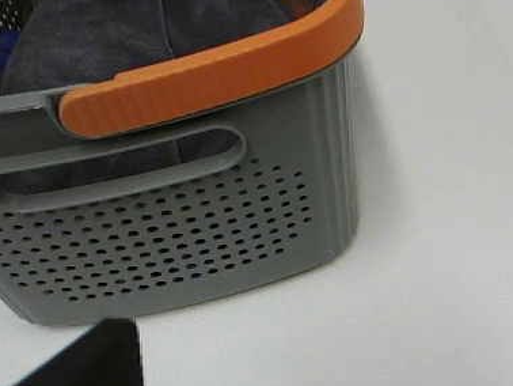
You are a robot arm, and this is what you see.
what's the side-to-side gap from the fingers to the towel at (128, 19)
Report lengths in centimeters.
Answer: Approximately 15.0 centimeters to the left.
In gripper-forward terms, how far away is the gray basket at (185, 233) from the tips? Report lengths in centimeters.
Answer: Roughly 23.4 centimeters ahead of the tips.
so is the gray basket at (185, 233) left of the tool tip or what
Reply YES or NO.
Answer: YES
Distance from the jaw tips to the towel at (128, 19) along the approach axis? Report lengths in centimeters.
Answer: 39.8 centimeters in the pointing direction.
